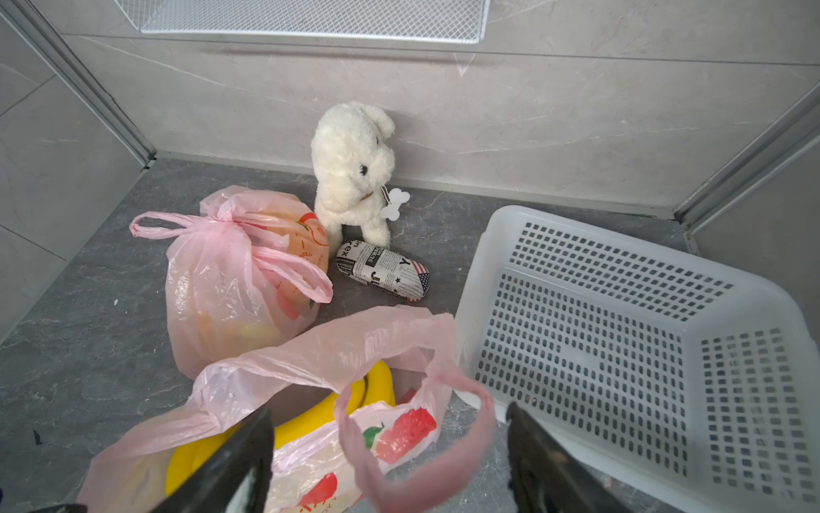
Operator: In this image, how far are the gripper's fingertips from the white plush dog at column 354, row 163?
Robot: 30.7 cm
